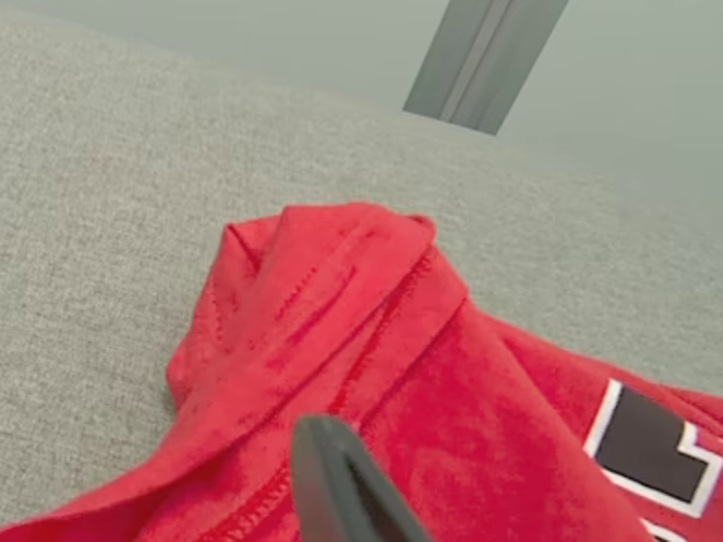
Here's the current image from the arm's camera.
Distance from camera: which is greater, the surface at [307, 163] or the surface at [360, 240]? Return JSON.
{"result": "surface at [307, 163]"}

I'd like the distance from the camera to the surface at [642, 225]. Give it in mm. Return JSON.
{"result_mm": 418}

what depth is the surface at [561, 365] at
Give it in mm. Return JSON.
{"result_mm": 244}

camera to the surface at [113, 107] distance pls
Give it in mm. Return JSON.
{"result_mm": 345}

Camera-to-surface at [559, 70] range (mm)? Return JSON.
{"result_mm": 795}

